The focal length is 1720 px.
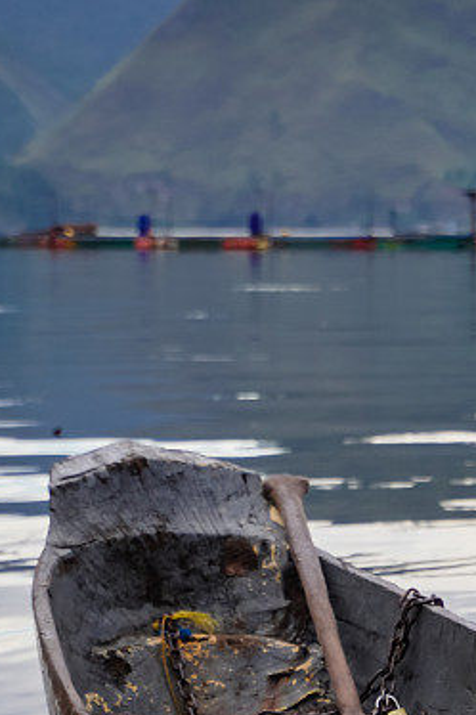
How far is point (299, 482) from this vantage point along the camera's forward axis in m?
9.27

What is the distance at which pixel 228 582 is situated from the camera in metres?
8.49

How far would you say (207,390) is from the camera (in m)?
26.8

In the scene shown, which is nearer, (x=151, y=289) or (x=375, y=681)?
(x=375, y=681)

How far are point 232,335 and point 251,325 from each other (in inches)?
142

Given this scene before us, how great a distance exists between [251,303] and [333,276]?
2331cm

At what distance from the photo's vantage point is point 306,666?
25.2 ft

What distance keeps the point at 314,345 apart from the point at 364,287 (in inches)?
1151

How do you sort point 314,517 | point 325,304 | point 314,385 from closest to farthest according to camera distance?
point 314,517 < point 314,385 < point 325,304

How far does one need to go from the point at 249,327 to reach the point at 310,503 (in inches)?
1080

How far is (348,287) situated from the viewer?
65580 mm

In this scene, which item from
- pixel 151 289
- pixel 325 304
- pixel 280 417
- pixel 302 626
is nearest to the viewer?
pixel 302 626

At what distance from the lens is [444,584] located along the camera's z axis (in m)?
11.5

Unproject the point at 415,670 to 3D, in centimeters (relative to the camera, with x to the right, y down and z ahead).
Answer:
(70, 124, 673)

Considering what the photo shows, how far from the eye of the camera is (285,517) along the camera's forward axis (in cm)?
881

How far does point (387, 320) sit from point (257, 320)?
345 centimetres

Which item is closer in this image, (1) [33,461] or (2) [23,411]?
(1) [33,461]

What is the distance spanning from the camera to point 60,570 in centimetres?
802

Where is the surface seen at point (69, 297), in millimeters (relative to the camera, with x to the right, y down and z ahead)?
(-5825, -2070, 60179)

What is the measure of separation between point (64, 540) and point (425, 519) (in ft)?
21.3

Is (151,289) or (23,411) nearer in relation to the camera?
(23,411)

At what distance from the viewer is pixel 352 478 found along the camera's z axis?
55.9 feet

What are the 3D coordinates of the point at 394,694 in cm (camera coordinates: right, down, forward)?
(63, 137, 687)
